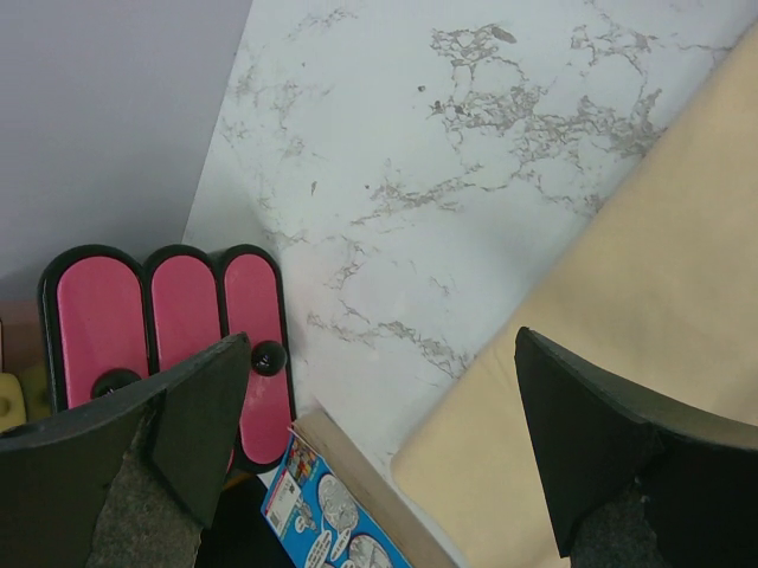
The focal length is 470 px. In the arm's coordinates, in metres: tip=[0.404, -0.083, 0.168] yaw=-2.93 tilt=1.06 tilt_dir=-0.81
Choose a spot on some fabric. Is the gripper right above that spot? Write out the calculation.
Fabric: at (651, 298)
Where the gripper would land: (565, 311)
Gap right in the picture ≈ 0.044 m
Gap up in the picture ≈ 0.009 m
Picture right, in the arm's axes = (cos(yaw), sin(yaw)) = (cos(-2.93), sin(-2.93)) = (-0.978, -0.210)
Picture up, in the arm's axes = (-sin(yaw), cos(yaw)) = (0.210, -0.978)
Move = gap right * picture right + gap up * picture up = 0.044 * (-0.978, -0.210) + 0.009 * (0.210, -0.978) = (-0.041, -0.018) m
Target = tip + move = (0.404, -0.083) + (-0.041, -0.018) = (0.363, -0.101) m
Length of the move = sqrt((-0.041)^2 + (-0.018)^2) = 0.045 m
Lined up (within 0.02 m)? 0.045 >= 0.02, so no
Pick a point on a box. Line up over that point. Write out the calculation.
Box: at (335, 515)
Where the gripper would land: (565, 311)
Gap right in the picture ≈ -0.168 m
Gap up in the picture ≈ -0.169 m
Picture right, in the arm's axes = (cos(yaw), sin(yaw)) = (cos(-2.93), sin(-2.93)) = (-0.978, -0.210)
Picture up, in the arm's axes = (-sin(yaw), cos(yaw)) = (0.210, -0.978)
Move = gap right * picture right + gap up * picture up = -0.168 * (-0.978, -0.210) + (-0.169) * (0.210, -0.978) = (0.129, 0.201) m
Target = tip + move = (0.404, -0.083) + (0.129, 0.201) = (0.533, 0.118) m
Length of the move = sqrt(0.129^2 + 0.201^2) = 0.239 m
Lined up before moving (within 0.02 m)? 0.239 >= 0.02, so no
